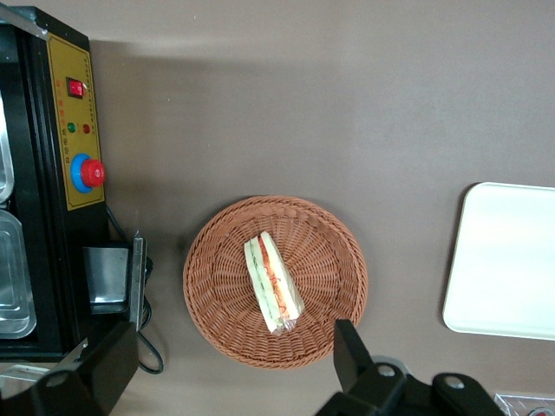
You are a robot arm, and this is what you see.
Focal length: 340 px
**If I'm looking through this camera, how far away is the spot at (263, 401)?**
63.7 centimetres

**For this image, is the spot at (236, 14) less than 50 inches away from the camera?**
Yes

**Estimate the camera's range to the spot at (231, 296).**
58.4 centimetres

